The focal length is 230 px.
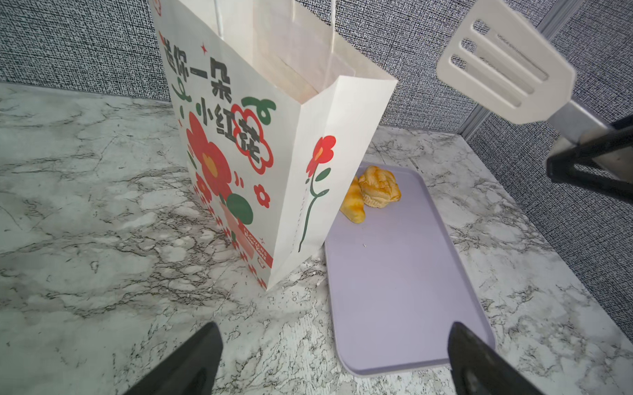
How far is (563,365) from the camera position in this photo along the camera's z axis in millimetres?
353

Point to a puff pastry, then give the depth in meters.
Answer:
(380, 188), 0.445 meters

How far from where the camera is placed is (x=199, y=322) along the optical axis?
286 mm

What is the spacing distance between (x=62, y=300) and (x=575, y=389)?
0.721 meters

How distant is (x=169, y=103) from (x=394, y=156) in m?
0.524

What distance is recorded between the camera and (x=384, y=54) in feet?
1.912

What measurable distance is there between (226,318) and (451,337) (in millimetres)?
281

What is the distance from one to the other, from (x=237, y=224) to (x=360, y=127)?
0.179 m

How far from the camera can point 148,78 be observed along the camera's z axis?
51.0 centimetres

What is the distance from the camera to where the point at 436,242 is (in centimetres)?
44.8

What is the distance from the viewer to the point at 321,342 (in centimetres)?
30.0

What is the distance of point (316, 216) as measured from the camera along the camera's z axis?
0.280 meters

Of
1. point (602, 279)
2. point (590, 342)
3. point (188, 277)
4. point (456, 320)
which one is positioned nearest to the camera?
point (188, 277)

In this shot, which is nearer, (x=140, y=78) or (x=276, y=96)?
(x=276, y=96)

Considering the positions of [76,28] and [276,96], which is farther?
[76,28]

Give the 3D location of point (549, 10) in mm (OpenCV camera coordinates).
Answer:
(602, -456, 568)

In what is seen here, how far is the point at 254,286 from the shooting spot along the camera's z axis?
32.5cm

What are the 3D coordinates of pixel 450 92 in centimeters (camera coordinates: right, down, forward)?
(42.0, -30.7, 70.1)
